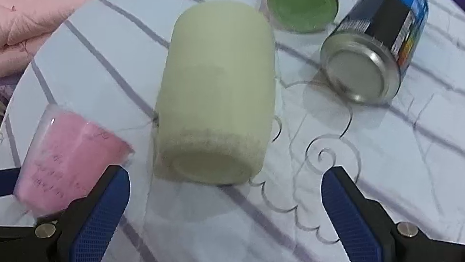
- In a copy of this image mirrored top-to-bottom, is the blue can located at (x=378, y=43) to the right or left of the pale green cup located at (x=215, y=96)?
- right
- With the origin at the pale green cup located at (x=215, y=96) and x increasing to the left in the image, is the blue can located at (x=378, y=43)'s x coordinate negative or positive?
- negative
